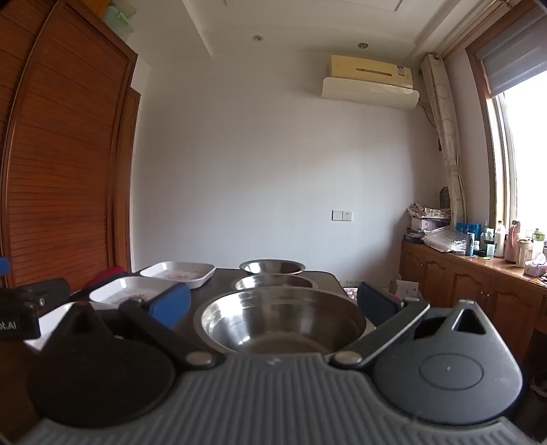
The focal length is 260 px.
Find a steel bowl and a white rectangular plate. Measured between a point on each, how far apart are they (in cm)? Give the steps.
Steel bowl: at (285, 265), depth: about 50.2 cm
White rectangular plate: at (185, 271), depth: about 53.2 cm
Offset across the image: about 22.3 cm
Depth offset = 53.2 - 50.2 = 3.0 cm
Straight-line distance = sqrt(offset across the image^2 + depth offset^2) = sqrt(22.3^2 + 3.0^2) = 22.5 cm
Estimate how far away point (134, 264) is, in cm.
202.5
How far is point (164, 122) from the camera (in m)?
1.947
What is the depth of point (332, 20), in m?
1.396
